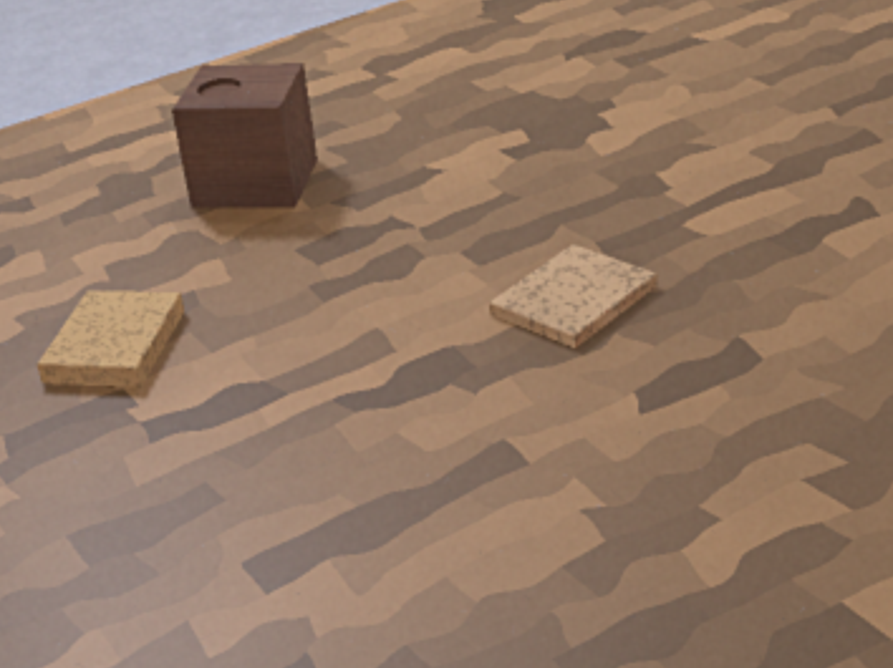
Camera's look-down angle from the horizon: 34 deg
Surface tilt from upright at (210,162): 0 deg
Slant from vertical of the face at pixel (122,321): 90 deg
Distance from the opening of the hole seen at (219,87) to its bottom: 0.4 cm
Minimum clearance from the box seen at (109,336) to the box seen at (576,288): 16.4 cm
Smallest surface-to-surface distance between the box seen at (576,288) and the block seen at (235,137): 17.1 cm
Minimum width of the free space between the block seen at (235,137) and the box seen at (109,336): 11.3 cm
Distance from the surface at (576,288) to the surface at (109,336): 24.0 cm
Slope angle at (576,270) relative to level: 0 deg
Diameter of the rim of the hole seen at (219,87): 2.6 cm
